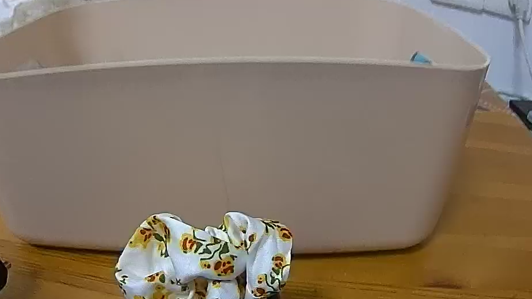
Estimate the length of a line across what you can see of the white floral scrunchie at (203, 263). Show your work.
Physical size: about 4.9 cm
Edge pixels: (123, 248), (281, 289)
Size in pixels = sqrt((281 - 123)^2 + (289 - 248)^2) = 163 px
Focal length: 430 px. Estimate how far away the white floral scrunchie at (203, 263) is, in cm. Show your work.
Depth = focal length * physical size / size in pixels = 430 * 4.9 / 163 = 12.9 cm
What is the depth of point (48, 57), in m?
0.312
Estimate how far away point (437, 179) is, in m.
0.197
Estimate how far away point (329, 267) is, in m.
0.234
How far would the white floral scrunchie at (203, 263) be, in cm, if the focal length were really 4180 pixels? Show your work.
Depth = focal length * physical size / size in pixels = 4180 * 4.9 / 163 = 125.7 cm
